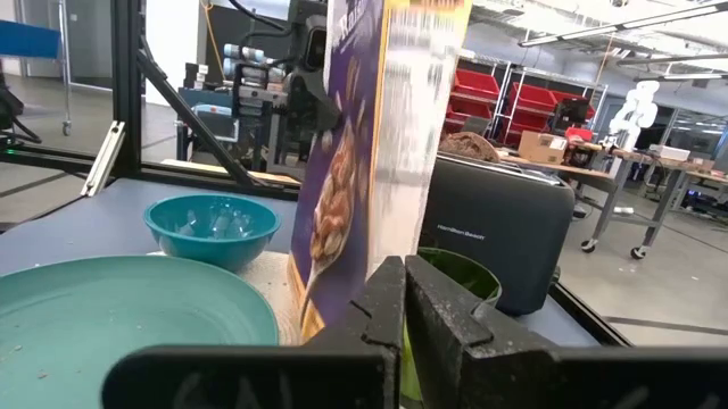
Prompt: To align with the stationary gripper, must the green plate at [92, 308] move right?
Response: yes

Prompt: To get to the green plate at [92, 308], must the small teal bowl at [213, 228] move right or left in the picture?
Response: left

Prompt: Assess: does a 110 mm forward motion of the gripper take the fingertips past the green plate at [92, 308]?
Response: no

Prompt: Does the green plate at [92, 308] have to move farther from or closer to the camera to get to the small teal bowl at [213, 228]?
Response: farther

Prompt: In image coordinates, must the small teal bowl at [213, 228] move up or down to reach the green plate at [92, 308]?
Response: down

